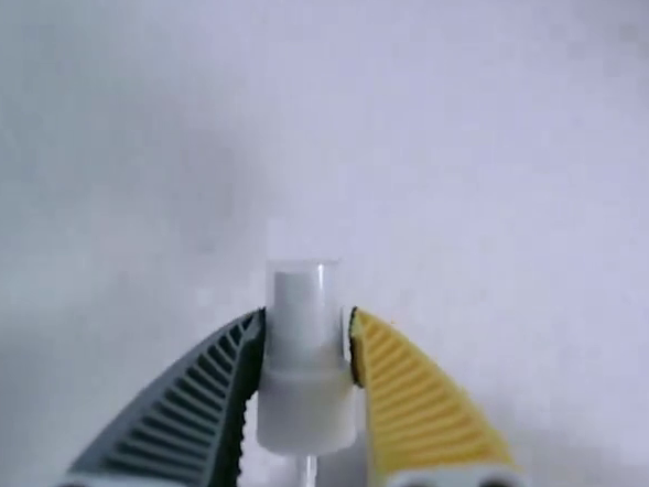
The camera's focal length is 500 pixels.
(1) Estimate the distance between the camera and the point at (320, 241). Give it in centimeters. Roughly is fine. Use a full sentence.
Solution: The depth at the point at (320, 241) is 18 cm.
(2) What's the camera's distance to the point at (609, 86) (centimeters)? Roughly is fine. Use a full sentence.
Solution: The depth of the point at (609, 86) is 20 cm.
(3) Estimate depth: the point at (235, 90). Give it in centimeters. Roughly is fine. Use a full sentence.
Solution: The point at (235, 90) has a depth from the camera of 17 cm.
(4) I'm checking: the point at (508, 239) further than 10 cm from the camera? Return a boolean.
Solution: True
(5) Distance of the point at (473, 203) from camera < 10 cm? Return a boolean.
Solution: False
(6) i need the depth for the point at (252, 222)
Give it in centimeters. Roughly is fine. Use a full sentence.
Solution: The distance between the lens and the point at (252, 222) is 17 cm.
